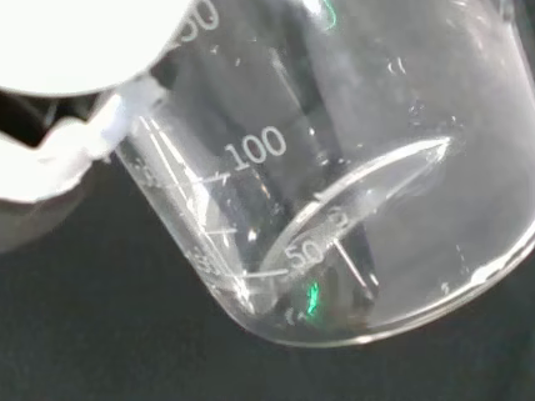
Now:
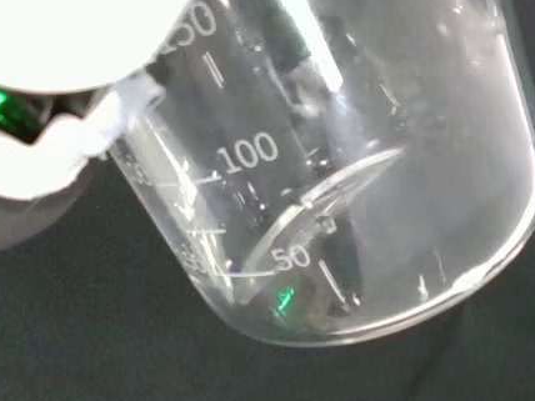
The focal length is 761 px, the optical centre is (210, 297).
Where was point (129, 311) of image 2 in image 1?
[158, 360]
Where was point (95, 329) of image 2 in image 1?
[123, 380]
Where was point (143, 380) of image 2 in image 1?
out of view
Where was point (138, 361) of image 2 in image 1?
out of view
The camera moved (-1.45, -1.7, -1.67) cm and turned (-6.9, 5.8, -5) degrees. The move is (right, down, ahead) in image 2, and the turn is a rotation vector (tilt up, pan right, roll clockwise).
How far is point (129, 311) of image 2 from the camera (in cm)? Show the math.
Same point in image 1: (158, 360)
Lens distortion: small
With the camera's turn undone = (158, 360) rotated by (6.9, -5.8, 5) degrees = (79, 260)
Shift in y = 260 − 311 = -51 px
Pixels from centre = 260 − 297 = -37 px
Depth = (focal length × move down − pixels from centre × move ahead) ÷ shift = (761 × (-1.7) − (-37) × (-1.67)) ÷ (-51) = (-1293.7 − 61.79) ÷ (-51) = -1355.49 ÷ (-51) = 26.6 cm
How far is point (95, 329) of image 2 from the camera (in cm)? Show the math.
Same point in image 1: (123, 380)
Lens distortion: small
With the camera's turn undone = (123, 380) rotated by (6.9, -5.8, 5) degrees = (41, 277)
Shift in x = 41 − 95 = -54 px
Pixels from centre = 41 − 210 = -169 px
Depth = (focal length × move right − pixels from centre × move ahead) ÷ shift = (761 × (-1.45) − (-169) × (-1.67)) ÷ (-54) = (-1103.45 − 282.23) ÷ (-54) = -1385.68 ÷ (-54) = 25.7 cm
